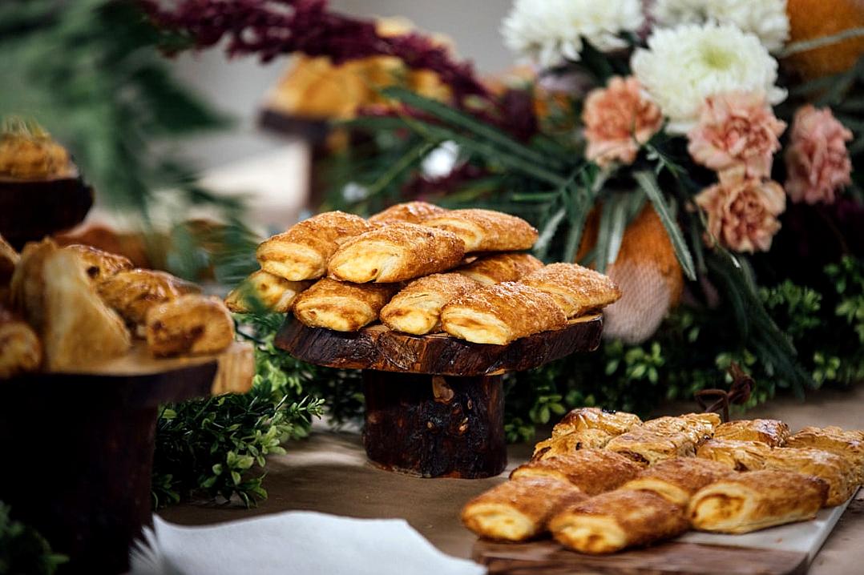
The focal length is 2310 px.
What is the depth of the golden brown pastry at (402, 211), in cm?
189.0
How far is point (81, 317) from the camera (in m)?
1.561
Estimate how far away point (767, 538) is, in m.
1.643
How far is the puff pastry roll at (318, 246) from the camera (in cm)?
178.5
